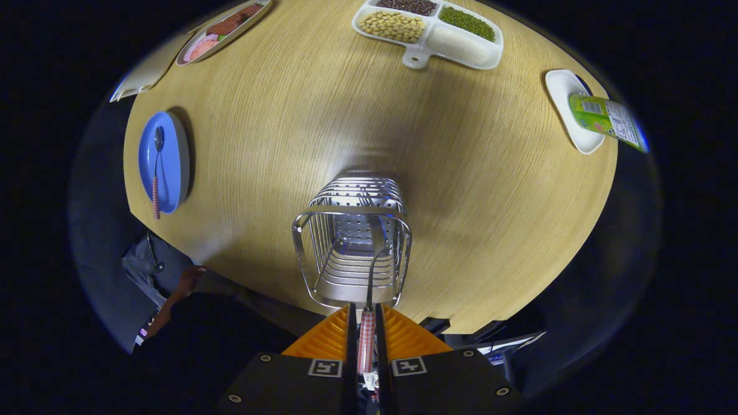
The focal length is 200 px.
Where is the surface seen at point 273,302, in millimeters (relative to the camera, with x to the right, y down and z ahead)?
(-193, 216, 335)

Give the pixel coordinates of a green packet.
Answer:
(606, 118)

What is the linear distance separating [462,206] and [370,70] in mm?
189

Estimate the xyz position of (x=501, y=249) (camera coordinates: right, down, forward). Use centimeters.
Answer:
(18.2, 6.2, 22.9)

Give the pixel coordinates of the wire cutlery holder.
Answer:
[353,239]

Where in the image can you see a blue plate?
[171, 167]

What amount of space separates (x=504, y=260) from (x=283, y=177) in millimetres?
321

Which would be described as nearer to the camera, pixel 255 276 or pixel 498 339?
pixel 255 276

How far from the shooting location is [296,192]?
0.743ft

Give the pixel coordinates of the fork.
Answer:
[370,282]

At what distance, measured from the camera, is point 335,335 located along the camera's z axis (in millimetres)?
90

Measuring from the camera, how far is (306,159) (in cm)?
20.7

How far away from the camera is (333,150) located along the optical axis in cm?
19.9

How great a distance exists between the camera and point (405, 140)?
186 mm

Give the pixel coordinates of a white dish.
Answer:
[562, 99]

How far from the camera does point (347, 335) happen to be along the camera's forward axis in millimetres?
89

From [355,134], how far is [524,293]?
1.364ft

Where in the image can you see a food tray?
(225, 29)

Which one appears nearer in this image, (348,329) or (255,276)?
(348,329)

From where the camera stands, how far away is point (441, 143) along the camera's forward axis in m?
0.182

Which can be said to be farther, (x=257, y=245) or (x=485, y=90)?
(x=257, y=245)

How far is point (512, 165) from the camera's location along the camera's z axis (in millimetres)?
177

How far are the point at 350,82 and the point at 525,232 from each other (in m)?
0.293
